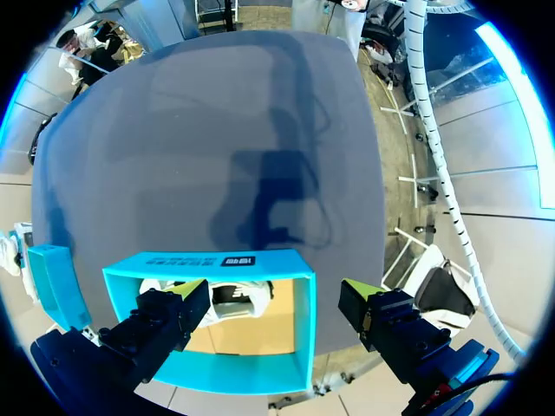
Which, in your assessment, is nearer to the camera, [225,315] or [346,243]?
[225,315]

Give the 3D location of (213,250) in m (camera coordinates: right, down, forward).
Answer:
(-0.131, 0.081, 0.364)

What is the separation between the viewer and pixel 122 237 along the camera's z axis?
34.1cm

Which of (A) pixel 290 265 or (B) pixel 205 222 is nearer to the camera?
(A) pixel 290 265

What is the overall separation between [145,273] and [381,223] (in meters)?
0.495

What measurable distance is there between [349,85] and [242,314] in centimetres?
58.5

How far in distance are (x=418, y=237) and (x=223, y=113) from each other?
172.7 centimetres

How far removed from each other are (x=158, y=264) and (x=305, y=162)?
1.156ft

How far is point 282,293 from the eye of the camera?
37.5cm

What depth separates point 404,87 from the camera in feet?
3.953

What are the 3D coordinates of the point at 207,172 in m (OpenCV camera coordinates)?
(-0.143, -0.084, 0.358)

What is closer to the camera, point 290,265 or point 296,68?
point 290,265

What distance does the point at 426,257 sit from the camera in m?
0.821

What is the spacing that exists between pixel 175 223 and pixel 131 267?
143 mm

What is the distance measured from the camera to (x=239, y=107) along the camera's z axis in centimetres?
35.9

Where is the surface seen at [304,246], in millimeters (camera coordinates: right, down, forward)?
(60, 72, 379)

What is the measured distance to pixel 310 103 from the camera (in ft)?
1.221

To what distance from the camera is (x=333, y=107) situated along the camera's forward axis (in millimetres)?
377

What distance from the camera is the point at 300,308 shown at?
12.30 inches

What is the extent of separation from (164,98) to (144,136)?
0.369ft

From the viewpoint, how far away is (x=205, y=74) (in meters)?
0.346
